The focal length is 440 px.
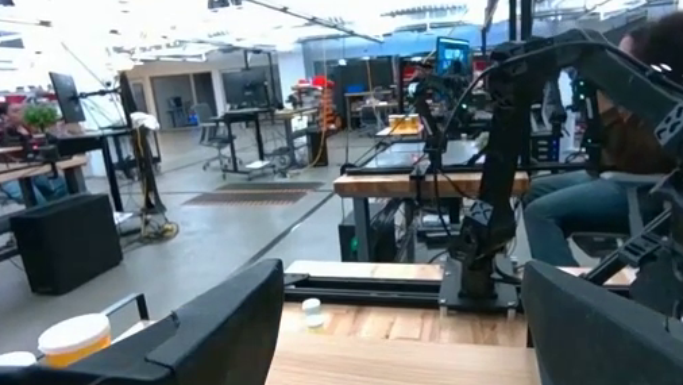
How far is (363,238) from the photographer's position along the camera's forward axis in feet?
6.338

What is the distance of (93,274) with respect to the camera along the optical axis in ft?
10.267

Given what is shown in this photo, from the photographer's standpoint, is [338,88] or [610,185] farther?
[338,88]

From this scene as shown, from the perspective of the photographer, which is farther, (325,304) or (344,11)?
(344,11)

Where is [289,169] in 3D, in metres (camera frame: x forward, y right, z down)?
(5.771, -0.662, -0.294)

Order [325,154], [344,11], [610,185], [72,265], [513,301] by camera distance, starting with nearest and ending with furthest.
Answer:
1. [513,301]
2. [610,185]
3. [72,265]
4. [344,11]
5. [325,154]

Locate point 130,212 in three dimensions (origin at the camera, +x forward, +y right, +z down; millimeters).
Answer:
(4127, -1923, 189)

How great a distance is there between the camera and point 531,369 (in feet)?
1.085

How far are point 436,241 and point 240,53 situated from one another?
4.008 metres

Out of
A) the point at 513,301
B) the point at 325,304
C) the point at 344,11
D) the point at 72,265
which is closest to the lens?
the point at 513,301

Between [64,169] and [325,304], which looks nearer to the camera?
[325,304]

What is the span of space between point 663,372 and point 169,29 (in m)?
6.002

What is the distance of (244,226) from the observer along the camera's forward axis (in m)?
3.942

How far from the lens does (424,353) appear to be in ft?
1.212

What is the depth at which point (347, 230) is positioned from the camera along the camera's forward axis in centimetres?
229.8

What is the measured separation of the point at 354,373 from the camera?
353 mm

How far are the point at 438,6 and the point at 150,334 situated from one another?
533.6 cm

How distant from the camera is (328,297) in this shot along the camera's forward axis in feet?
2.566

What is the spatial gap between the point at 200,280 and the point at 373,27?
139.38 inches

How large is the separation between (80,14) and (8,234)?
2.701 metres

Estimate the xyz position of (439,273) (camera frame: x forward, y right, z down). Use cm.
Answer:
(82.4, 18.9, 15.5)

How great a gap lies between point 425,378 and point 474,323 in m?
0.361

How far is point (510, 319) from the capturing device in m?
0.659
